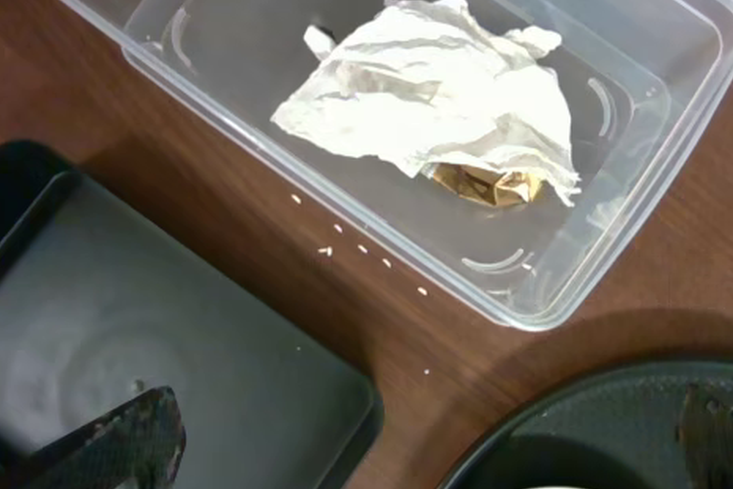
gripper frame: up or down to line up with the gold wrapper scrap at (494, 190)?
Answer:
Down
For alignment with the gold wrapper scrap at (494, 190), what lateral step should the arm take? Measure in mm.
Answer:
Right: 34 millimetres
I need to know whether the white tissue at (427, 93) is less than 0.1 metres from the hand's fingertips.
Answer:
No
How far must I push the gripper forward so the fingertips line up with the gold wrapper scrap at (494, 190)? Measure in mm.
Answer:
209 millimetres
